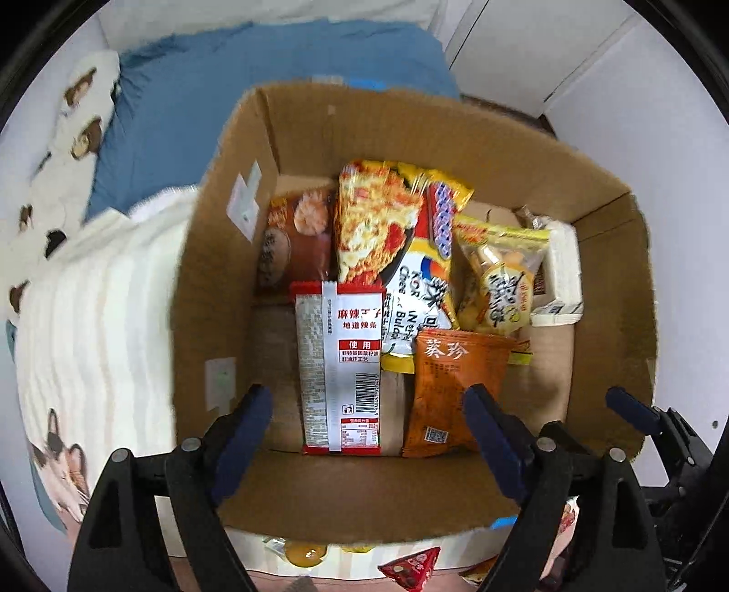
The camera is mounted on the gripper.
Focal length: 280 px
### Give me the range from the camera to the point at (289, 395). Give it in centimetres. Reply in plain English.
The point at (289, 395) sits 20.1 centimetres from the camera.

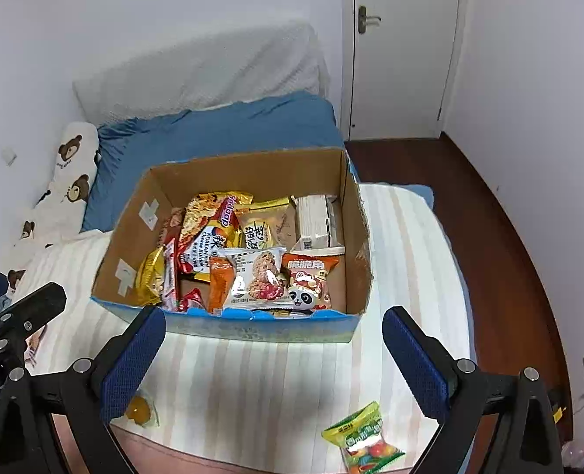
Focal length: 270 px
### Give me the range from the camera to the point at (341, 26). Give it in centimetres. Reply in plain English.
The point at (341, 26) sits 118.0 centimetres from the camera.

